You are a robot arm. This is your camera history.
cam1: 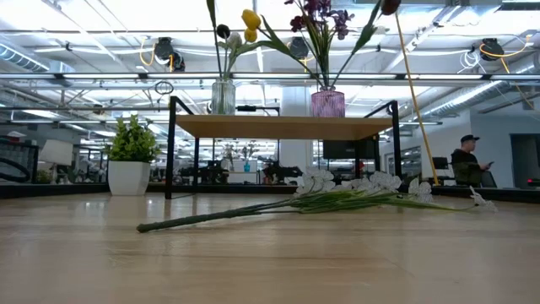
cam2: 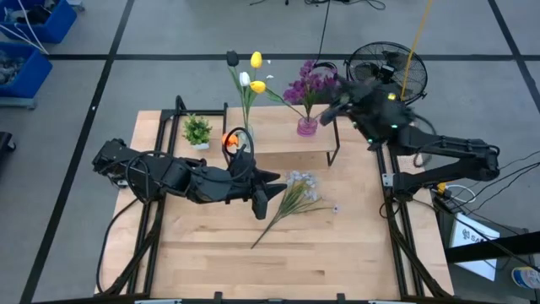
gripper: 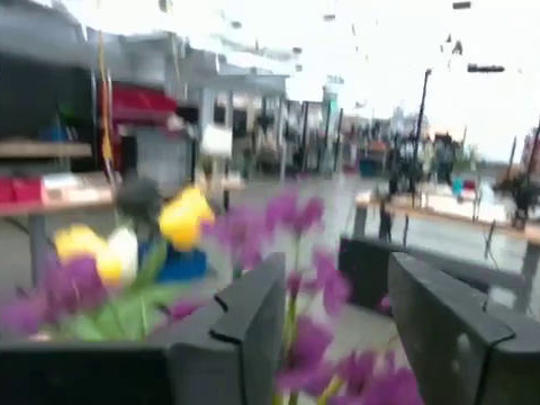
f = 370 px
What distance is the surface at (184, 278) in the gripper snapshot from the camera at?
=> 9.6 feet
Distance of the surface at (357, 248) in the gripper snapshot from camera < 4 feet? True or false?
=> False
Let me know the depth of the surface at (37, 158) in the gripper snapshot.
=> 13.8 feet
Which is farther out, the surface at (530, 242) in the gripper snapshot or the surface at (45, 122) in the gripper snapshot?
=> The surface at (45, 122) in the gripper snapshot
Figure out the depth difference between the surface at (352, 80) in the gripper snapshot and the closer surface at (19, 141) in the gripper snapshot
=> 3.2 feet
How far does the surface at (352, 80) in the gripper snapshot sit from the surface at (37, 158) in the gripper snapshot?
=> 13.4 feet
